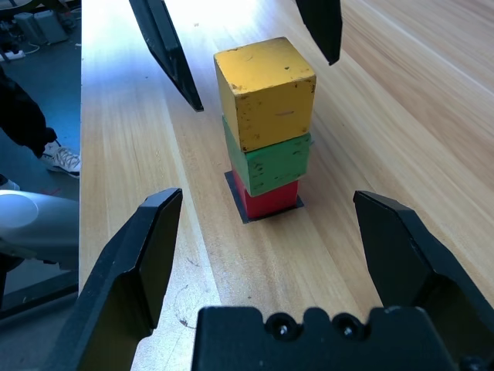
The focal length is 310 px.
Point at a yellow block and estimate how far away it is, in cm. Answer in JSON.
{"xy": [266, 81], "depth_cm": 14.7}
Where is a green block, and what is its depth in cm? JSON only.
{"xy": [268, 168], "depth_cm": 18.2}
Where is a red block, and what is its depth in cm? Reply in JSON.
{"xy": [280, 199], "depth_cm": 22.4}
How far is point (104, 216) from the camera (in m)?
0.250
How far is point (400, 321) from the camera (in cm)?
6.0
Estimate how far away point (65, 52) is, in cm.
202.7
